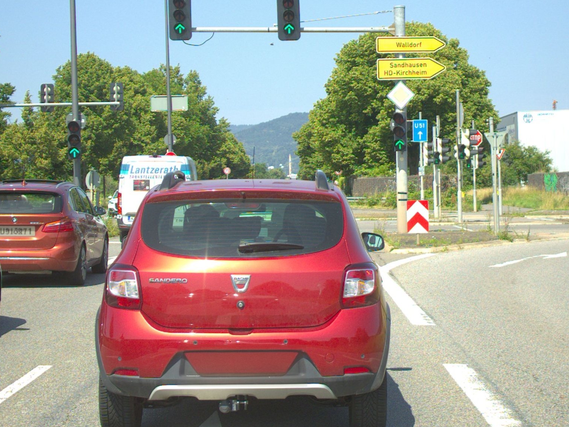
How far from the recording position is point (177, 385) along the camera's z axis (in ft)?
23.5

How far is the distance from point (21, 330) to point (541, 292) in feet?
25.5

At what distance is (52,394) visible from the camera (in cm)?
936

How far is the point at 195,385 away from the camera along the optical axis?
709 cm

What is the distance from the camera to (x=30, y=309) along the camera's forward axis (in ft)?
50.8

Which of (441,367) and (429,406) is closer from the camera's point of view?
(429,406)

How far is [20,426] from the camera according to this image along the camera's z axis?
8.26 meters

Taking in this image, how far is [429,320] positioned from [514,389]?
4.73 metres

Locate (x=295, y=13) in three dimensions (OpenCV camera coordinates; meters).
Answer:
(0.32, -5.74, 36.87)

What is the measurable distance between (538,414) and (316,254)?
2.38 m

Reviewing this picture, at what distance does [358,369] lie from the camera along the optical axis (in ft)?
23.3

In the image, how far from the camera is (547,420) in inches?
329

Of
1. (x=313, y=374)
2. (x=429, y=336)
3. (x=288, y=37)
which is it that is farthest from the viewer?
(x=288, y=37)

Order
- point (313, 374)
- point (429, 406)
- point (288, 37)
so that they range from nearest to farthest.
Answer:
1. point (313, 374)
2. point (429, 406)
3. point (288, 37)

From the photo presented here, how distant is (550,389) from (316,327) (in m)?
3.06

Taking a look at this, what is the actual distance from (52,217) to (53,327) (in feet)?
16.3

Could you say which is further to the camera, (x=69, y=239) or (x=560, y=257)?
(x=560, y=257)

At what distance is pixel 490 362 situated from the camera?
11007 mm

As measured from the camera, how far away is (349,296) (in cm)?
719

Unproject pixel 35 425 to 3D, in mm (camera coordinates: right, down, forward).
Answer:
(-1597, 1347, 8233)

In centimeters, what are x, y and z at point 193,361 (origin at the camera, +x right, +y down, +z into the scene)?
(-51, 82, 713)

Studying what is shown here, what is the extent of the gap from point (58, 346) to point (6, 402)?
329 centimetres

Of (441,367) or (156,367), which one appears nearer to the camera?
(156,367)
